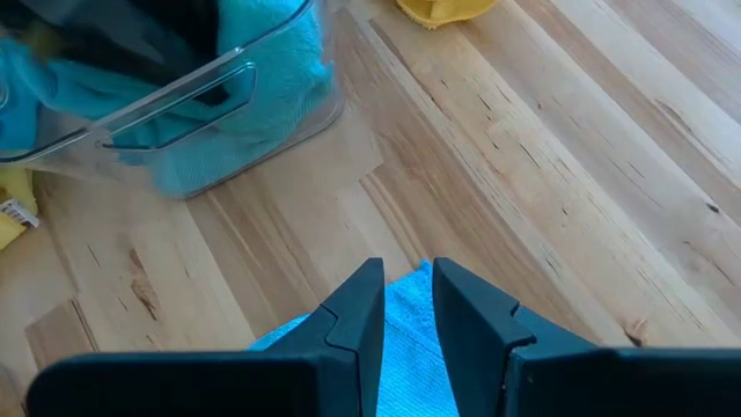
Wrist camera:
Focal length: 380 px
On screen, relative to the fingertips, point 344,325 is lower.
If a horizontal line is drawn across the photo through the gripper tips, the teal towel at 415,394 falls below it.
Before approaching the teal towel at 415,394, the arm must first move 0.010 meters right and 0.102 meters down.
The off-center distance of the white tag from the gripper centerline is 0.253 meters left.
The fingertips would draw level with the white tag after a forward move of 0.136 meters.
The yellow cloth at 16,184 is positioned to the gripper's left.
